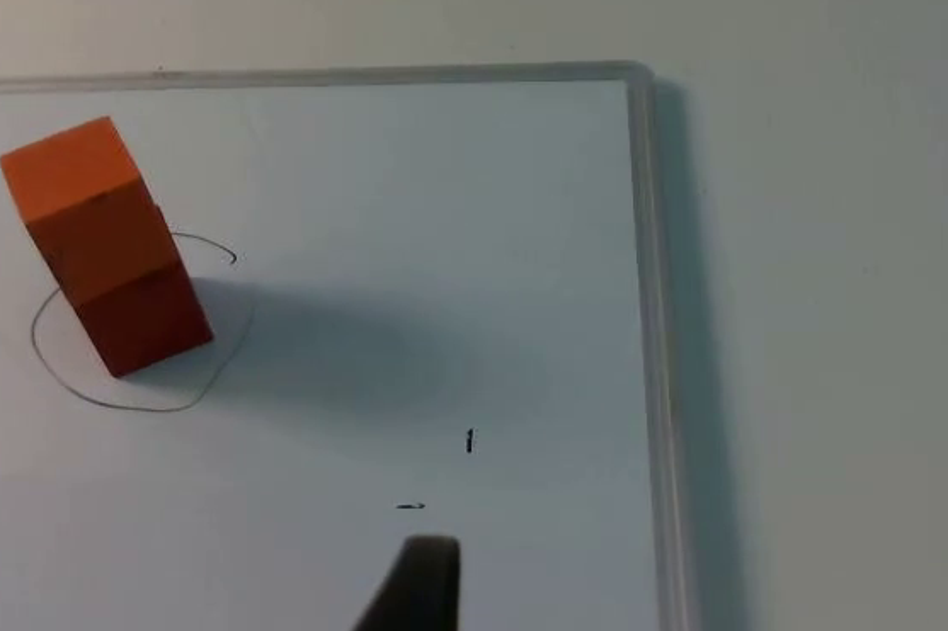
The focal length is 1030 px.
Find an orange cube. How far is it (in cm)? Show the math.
Position in the image: (96, 227)
Endpoints: (51, 137), (162, 359)
Size in pixels = √((162 − 51)² + (359 − 137)²) = 248 px
Real size ≈ 11.0 cm
Depth = focal length × real size ÷ size in pixels = 1030 × 11.0 ÷ 248 = 45.7 cm
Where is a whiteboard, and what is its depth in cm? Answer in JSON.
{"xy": [433, 283], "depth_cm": 51.5}
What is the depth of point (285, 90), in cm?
63.1
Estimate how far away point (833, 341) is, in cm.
48.2
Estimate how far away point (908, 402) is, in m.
0.46
